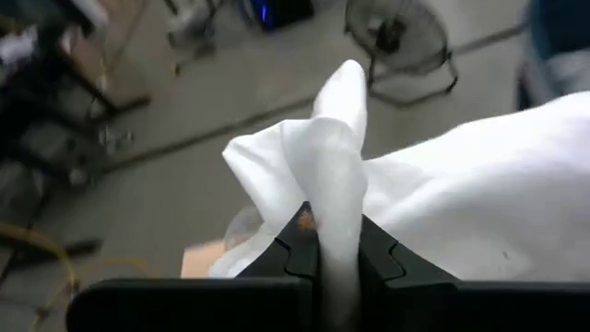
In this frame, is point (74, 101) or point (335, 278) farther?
point (74, 101)

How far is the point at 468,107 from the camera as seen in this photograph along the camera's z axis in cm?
122.2

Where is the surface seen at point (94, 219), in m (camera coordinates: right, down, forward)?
(-1.082, 0.273, 1.578)

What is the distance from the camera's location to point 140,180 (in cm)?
164.7

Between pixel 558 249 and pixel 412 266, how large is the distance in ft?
0.43

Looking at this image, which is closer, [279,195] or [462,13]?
[279,195]

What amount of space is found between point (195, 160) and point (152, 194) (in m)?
0.28

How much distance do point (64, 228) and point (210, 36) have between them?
5.695 ft

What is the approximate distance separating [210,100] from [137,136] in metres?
0.53

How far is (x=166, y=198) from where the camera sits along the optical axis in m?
1.49

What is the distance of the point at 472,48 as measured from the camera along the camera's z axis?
141.8 centimetres

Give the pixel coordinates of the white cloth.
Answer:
[442,203]

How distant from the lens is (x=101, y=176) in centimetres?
179.2

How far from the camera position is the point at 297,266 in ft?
0.20

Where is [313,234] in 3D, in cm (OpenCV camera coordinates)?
(0.4, 1.7, 7.8)

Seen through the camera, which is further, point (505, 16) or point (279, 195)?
point (505, 16)

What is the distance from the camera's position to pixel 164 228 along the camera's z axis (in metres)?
1.38

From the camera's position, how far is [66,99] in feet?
7.73
